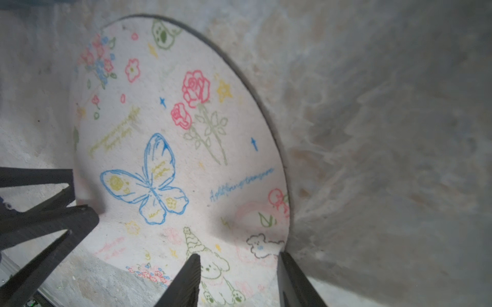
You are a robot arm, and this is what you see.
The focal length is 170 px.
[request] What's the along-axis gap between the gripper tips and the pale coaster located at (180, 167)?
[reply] Something like 2.7cm.
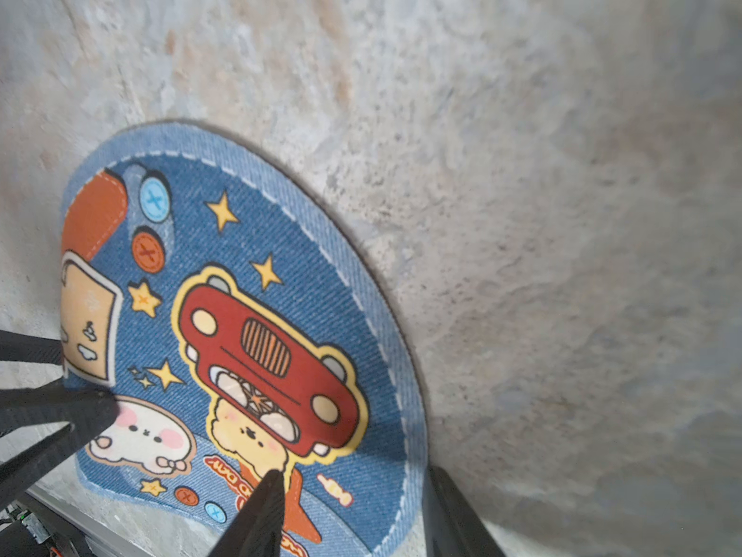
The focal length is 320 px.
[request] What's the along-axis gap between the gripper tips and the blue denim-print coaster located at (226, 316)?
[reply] Something like 2.2cm.
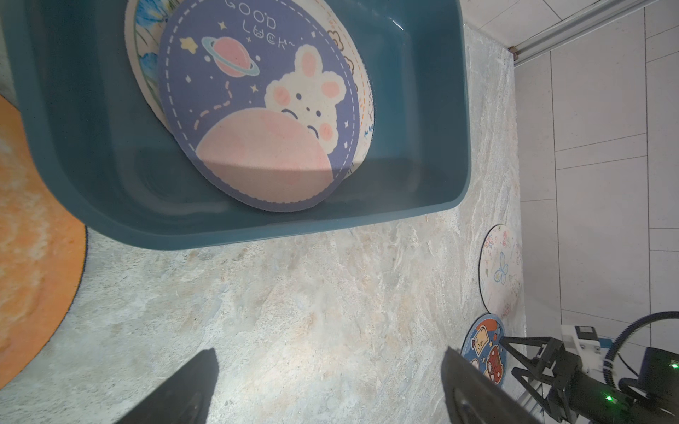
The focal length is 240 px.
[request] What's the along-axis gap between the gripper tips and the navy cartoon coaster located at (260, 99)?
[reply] Something like 16.0cm.
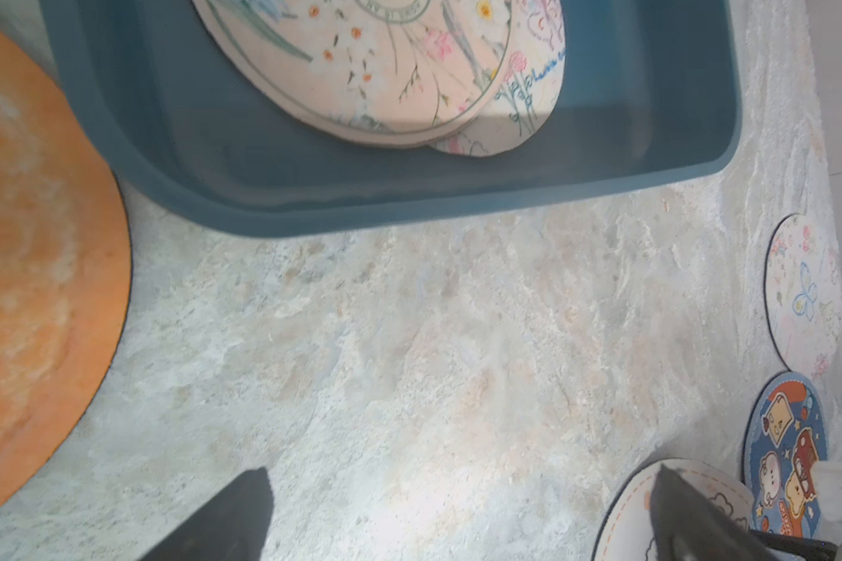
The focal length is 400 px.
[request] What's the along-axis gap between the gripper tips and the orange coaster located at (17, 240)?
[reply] Something like 6.9cm.
